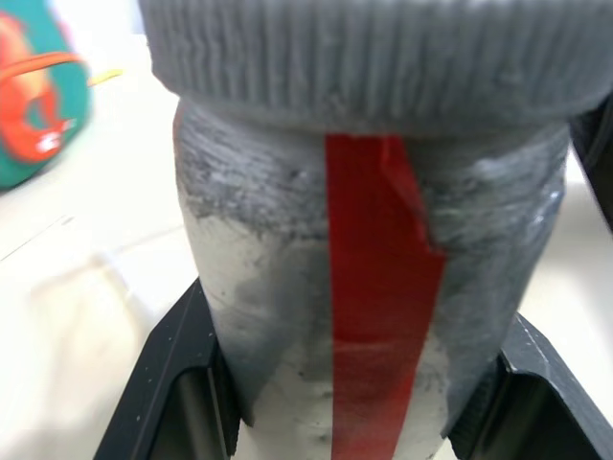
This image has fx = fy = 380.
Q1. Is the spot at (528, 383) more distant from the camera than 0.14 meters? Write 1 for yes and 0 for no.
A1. 0

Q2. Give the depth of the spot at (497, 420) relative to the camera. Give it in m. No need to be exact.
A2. Estimated at 0.06 meters.

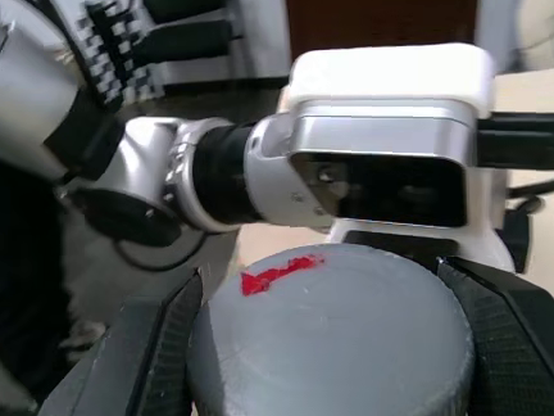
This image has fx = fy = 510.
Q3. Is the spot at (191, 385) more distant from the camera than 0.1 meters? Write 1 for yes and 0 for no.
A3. 0

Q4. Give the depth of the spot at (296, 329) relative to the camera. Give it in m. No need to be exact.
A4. Estimated at 0.08 meters.

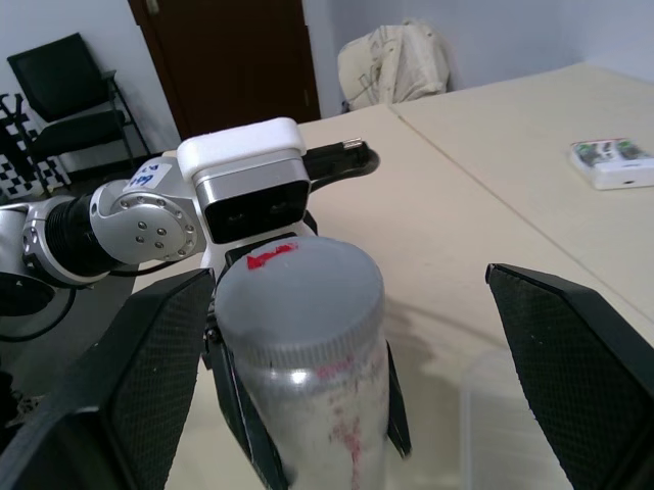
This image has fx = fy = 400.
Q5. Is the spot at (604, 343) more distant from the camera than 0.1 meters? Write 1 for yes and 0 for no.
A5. 0

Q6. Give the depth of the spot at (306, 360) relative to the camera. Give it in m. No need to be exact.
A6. Estimated at 0.09 meters.

